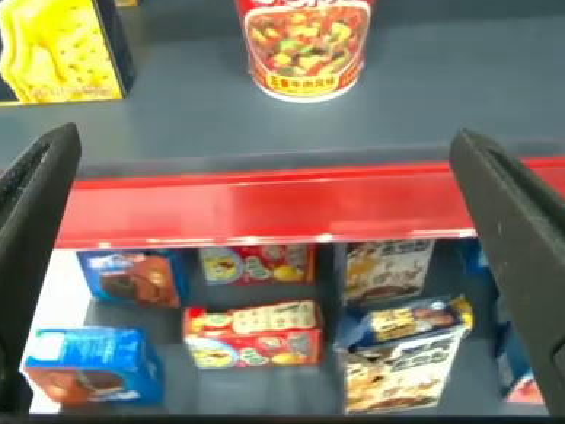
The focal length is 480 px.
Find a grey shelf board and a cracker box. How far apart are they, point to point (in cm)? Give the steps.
Grey shelf board: pixel (529, 40), depth ≈ 28.8 cm
Cracker box: pixel (267, 335), depth ≈ 51.2 cm
Difference in the image plane ≈ 29.5 cm
Depth difference = 51.2 − 28.8 = 22.4 cm
Total distance = √(difference in the image plane² + depth difference²) = √(29.5² + 22.4²) = 37.0 cm
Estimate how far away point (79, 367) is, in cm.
49.7
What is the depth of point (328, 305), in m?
0.60
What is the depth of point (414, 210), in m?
0.24
